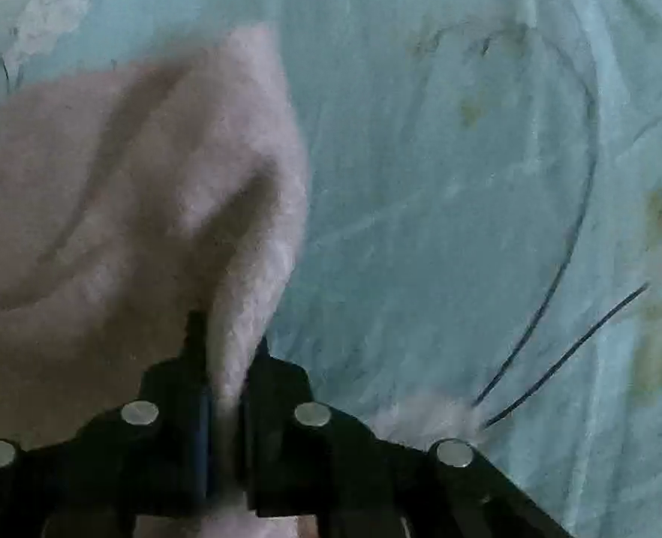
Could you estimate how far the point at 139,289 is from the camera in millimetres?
130

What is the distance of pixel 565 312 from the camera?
9.7 centimetres

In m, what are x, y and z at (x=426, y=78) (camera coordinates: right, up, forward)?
(0.030, 0.054, 0.126)

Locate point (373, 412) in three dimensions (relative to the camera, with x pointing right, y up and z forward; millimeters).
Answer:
(11, -34, 105)

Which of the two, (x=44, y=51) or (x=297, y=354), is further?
(x=44, y=51)

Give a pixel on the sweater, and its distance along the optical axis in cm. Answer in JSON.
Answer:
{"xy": [104, 191], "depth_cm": 13.8}

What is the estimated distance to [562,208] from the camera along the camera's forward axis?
4.09 inches

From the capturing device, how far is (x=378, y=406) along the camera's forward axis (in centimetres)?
10.5

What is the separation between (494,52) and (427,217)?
5.6 centimetres

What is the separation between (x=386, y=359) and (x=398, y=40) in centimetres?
9.7

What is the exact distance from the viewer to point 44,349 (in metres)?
0.129

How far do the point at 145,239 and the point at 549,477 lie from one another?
127mm

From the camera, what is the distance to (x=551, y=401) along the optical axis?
92mm

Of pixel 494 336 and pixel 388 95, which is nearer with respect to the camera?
pixel 494 336

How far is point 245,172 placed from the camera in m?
0.124

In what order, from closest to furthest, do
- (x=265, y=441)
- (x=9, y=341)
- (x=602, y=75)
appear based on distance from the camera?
(x=265, y=441) → (x=602, y=75) → (x=9, y=341)

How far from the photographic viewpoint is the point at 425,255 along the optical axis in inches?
4.43

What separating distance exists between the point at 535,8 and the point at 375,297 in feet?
0.337
